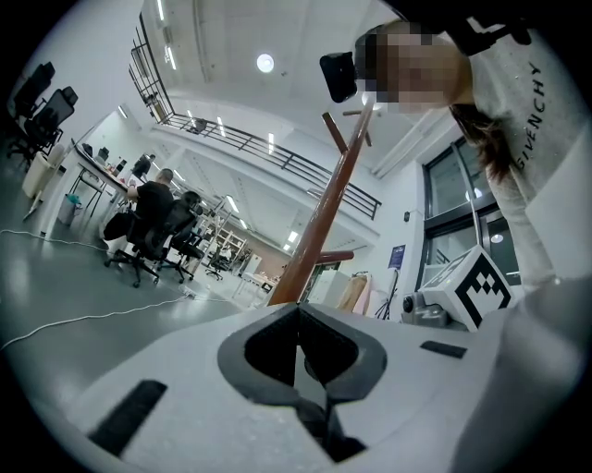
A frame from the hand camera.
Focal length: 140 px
**Could you estimate how far the slanting pole at pixel (323, 208) is from the camera?
[1] 1.0 meters
[2] 0.2 meters
[3] 0.6 meters
[4] 0.3 meters**
2

**What depth does the camera see the point at (223, 253) at?
[1] 2.9 meters
[2] 4.7 meters
[3] 1.7 meters
[4] 1.1 meters**
2

**Which is at less depth: the point at (171, 284) or the point at (304, 191)?
[1] the point at (304, 191)
[2] the point at (171, 284)**
2

**Need depth of the point at (333, 304) from the camera.
[1] 1.9 meters
[2] 4.6 meters
[3] 7.1 meters
[4] 2.9 meters**
4

**Straight-line distance, the point at (171, 284) to the slanting pole at pixel (323, 208)?
[1] 4.4 meters
[2] 2.4 meters
[3] 8.1 meters
[4] 1.3 meters**
2

